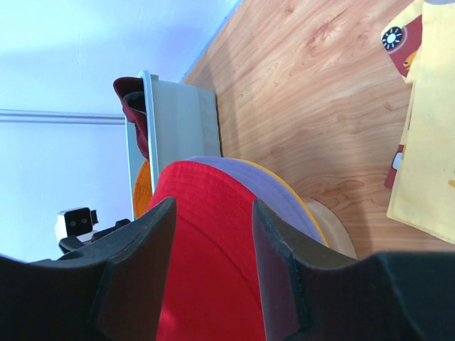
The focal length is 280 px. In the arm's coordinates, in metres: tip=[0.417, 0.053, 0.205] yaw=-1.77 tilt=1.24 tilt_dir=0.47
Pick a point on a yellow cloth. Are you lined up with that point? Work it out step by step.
Yellow cloth: pixel (422, 200)
Going straight down, the gripper lands at: (403, 188)
Offset right in the image ≈ 0.015 m
Offset up in the image ≈ -0.009 m
Image right, in the arm's axes = (cos(yaw), sin(yaw)) = (cos(-1.77), sin(-1.77)) = (-0.198, -0.980)
Image up, in the arm's axes = (-sin(yaw), cos(yaw)) = (0.980, -0.198)
Move = offset right × image right + offset up × image up = 0.015 × (-0.198, -0.980) + (-0.009) × (0.980, -0.198) = (-0.012, -0.013) m
New position = tip + move = (0.417, 0.053) + (-0.012, -0.013) = (0.405, 0.040) m
Length of the move = √((-0.012)² + (-0.013)²) = 0.018 m
Lined up (within 0.02 m)? 0.018 < 0.02, so yes
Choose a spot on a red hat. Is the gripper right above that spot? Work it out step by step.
Red hat: pixel (212, 298)
Going straight down, the gripper lands at: (403, 188)
Offset right in the image ≈ -0.045 m
Offset up in the image ≈ -0.077 m
Image right, in the arm's axes = (cos(yaw), sin(yaw)) = (cos(-1.77), sin(-1.77)) = (-0.198, -0.980)
Image up, in the arm's axes = (-sin(yaw), cos(yaw)) = (0.980, -0.198)
Move = offset right × image right + offset up × image up = -0.045 × (-0.198, -0.980) + (-0.077) × (0.980, -0.198) = (-0.067, 0.059) m
New position = tip + move = (0.417, 0.053) + (-0.067, 0.059) = (0.350, 0.112) m
Length of the move = √((-0.067)² + 0.059²) = 0.089 m
Lined up (within 0.02 m)? 0.089 ≥ 0.02, so no
